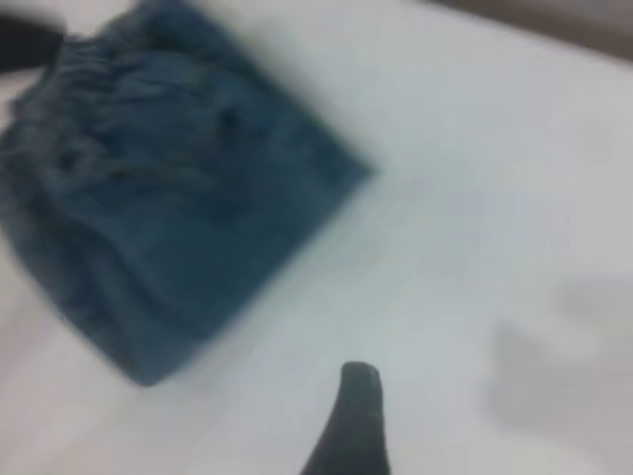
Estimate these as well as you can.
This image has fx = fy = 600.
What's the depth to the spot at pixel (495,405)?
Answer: 15.9 inches
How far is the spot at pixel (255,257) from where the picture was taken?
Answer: 17.6 inches
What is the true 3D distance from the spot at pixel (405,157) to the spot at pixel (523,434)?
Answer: 8.1 inches
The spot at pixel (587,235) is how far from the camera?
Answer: 15.7 inches
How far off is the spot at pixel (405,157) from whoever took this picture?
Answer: 17.4 inches
